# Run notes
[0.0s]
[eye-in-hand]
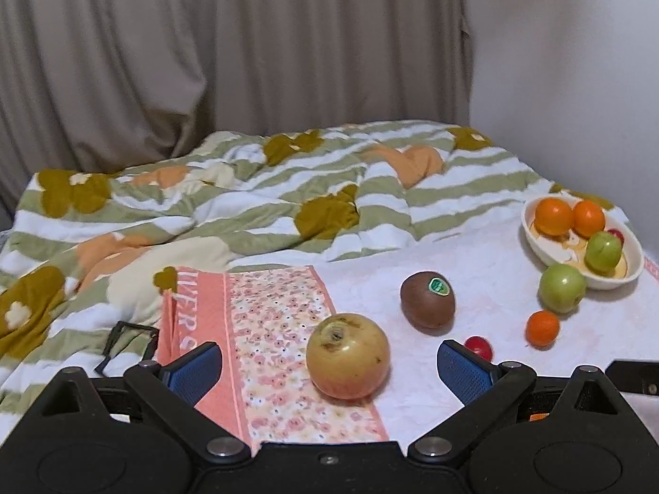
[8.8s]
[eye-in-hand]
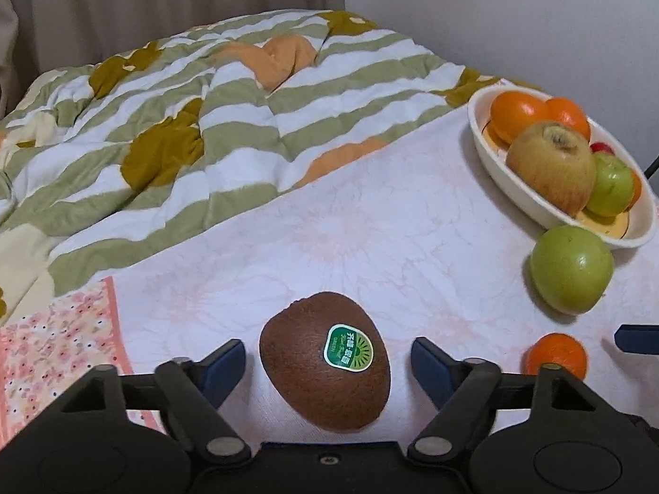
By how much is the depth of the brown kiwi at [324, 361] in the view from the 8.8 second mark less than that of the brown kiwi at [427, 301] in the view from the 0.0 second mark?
190 millimetres

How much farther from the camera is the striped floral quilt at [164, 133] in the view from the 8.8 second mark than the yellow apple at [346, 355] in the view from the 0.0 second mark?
252 millimetres

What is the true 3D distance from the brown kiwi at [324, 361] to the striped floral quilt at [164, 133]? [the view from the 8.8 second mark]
535 millimetres

